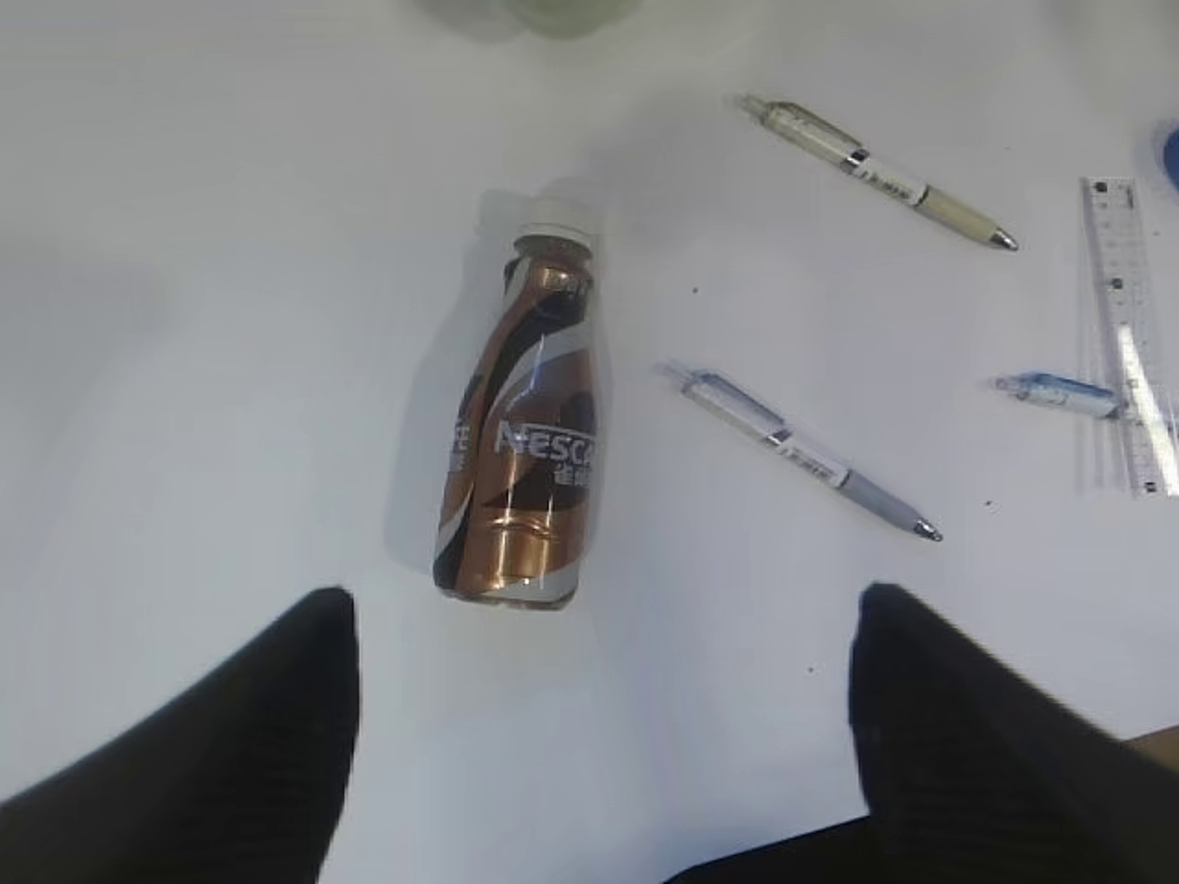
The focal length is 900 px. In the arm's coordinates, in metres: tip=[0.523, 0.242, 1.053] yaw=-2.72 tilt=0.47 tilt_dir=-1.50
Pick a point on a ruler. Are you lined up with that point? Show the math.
Ruler: at (1128, 317)
Going straight down, the gripper lands at: (500, 535)
Error right in the image ≈ 0.305 m
Error up in the image ≈ 0.101 m
Image right, in the arm's axes = (cos(yaw), sin(yaw)) = (cos(-2.72), sin(-2.72)) = (-0.912, -0.409)
Image up, in the arm's axes = (-sin(yaw), cos(yaw)) = (0.409, -0.912)
Move = error right · image right + error up · image up = 0.305 · (-0.912, -0.409) + 0.101 · (0.409, -0.912) = (-0.237, -0.217) m
Target = tip + move = (0.523, 0.242) + (-0.237, -0.217) = (0.286, 0.025) m
Distance to move = √((-0.237)² + (-0.217)²) = 0.321 m
Lined up (within 0.02 m)? 0.321 ≥ 0.02, so no
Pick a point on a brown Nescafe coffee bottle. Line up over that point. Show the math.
Brown Nescafe coffee bottle: at (525, 428)
Going straight down, the gripper lands at: (500, 535)
Error right in the image ≈ 0.009 m
Error up in the image ≈ 0.040 m
Image right, in the arm's axes = (cos(yaw), sin(yaw)) = (cos(-2.72), sin(-2.72)) = (-0.912, -0.409)
Image up, in the arm's axes = (-sin(yaw), cos(yaw)) = (0.409, -0.912)
Move = error right · image right + error up · image up = 0.009 · (-0.912, -0.409) + 0.040 · (0.409, -0.912) = (0.008, -0.040) m
Target = tip + move = (0.523, 0.242) + (0.008, -0.040) = (0.531, 0.202) m
Distance to move = √(0.008² + (-0.040)²) = 0.041 m
Already lined up (within 0.02 m)? 0.041 ≥ 0.02, so no
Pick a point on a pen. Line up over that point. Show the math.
Pen: at (783, 118)
Going straight down, the gripper lands at: (500, 535)
Error right in the image ≈ 0.131 m
Error up in the image ≈ 0.187 m
Image right, in the arm's axes = (cos(yaw), sin(yaw)) = (cos(-2.72), sin(-2.72)) = (-0.912, -0.409)
Image up, in the arm's axes = (-sin(yaw), cos(yaw)) = (0.409, -0.912)
Move = error right · image right + error up · image up = 0.131 · (-0.912, -0.409) + 0.187 · (0.409, -0.912) = (-0.043, -0.224) m
Target = tip + move = (0.523, 0.242) + (-0.043, -0.224) = (0.480, 0.018) m
Distance to move = √((-0.043)² + (-0.224)²) = 0.228 m
Already lined up (within 0.02 m)? 0.228 ≥ 0.02, so no
